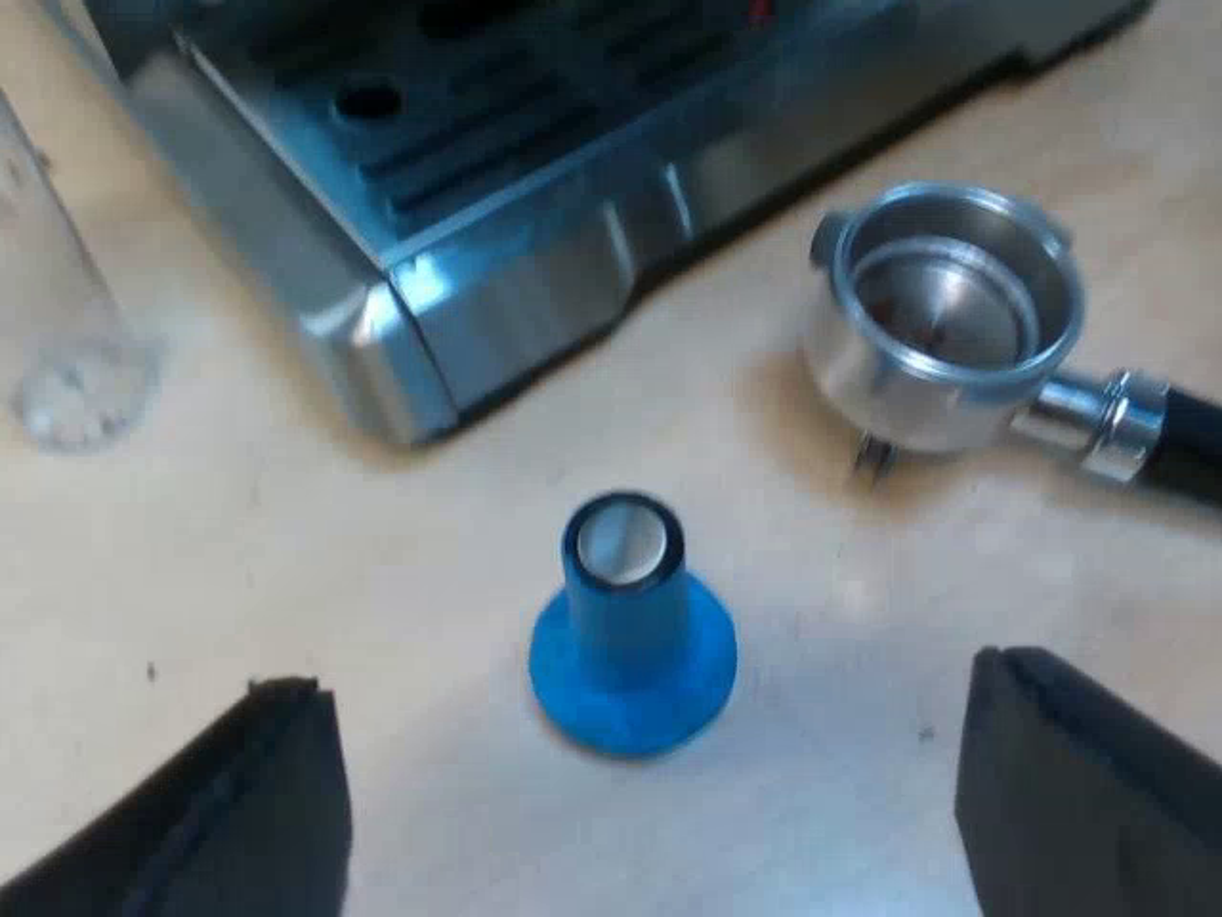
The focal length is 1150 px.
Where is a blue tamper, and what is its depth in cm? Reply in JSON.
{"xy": [634, 654], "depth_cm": 24.9}
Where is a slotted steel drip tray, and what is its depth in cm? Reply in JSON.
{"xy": [455, 180], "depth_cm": 30.3}
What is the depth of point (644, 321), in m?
0.35
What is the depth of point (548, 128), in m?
0.31
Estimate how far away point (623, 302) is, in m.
0.33
